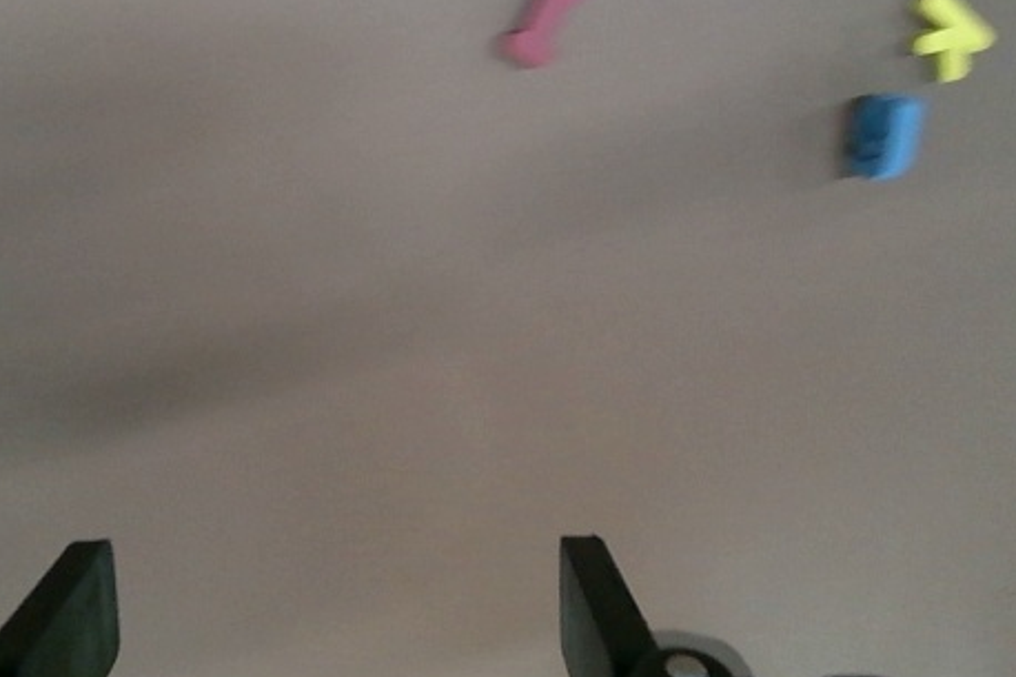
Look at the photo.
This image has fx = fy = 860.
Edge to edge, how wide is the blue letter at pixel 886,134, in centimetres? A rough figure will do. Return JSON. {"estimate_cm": 3}
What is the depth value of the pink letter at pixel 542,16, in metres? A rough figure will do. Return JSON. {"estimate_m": 0.30}
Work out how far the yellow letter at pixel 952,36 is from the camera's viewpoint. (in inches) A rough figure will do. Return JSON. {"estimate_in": 13}
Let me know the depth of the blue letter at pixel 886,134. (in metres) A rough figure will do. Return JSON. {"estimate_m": 0.33}
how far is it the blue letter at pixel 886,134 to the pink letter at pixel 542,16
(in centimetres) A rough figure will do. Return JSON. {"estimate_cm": 15}
